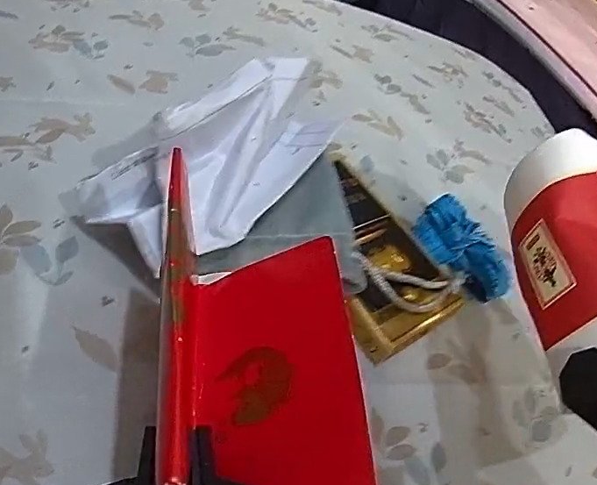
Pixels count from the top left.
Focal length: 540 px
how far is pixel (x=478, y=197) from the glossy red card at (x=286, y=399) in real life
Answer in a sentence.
Pixel (x=478, y=197) lies at a distance from the glossy red card at (x=286, y=399) of about 0.230 m.

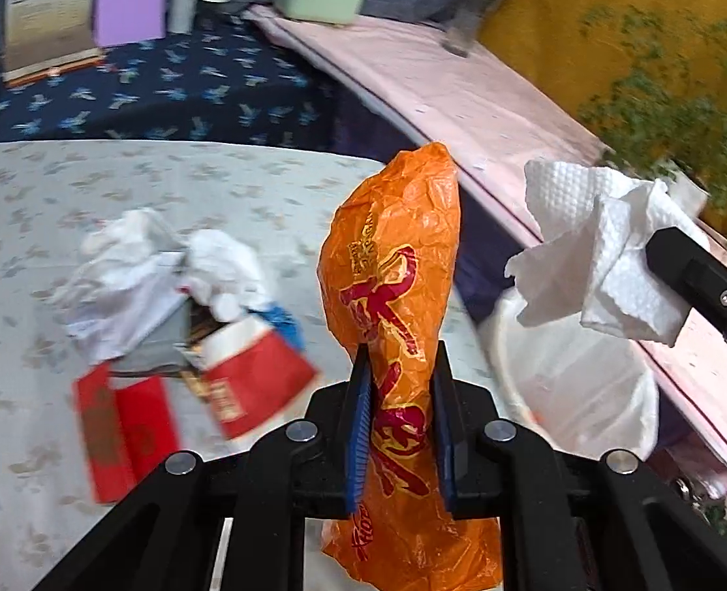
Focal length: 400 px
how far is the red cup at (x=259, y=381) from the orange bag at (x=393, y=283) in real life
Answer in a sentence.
The red cup at (x=259, y=381) lies at a distance from the orange bag at (x=393, y=283) of about 0.176 m.

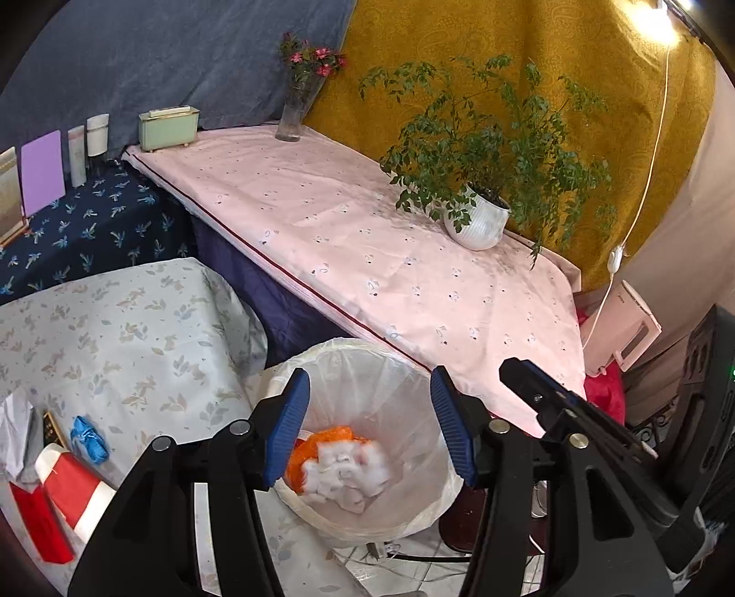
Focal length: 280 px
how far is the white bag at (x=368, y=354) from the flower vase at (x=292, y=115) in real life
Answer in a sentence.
The white bag at (x=368, y=354) lies at a distance from the flower vase at (x=292, y=115) of about 0.934 m.

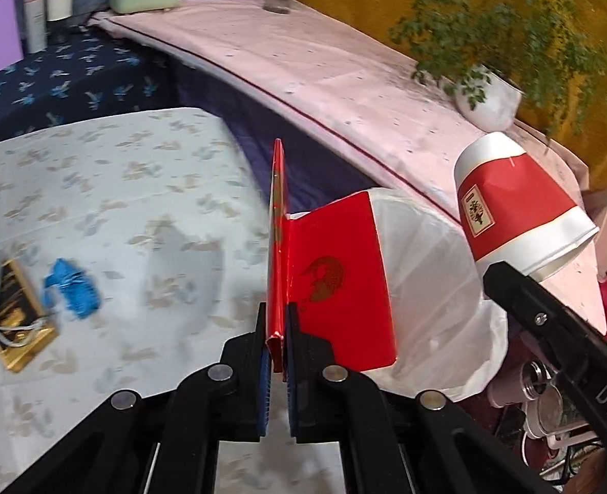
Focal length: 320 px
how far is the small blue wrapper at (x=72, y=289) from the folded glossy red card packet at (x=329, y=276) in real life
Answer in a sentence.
The small blue wrapper at (x=72, y=289) lies at a distance from the folded glossy red card packet at (x=329, y=276) of about 0.206 m.

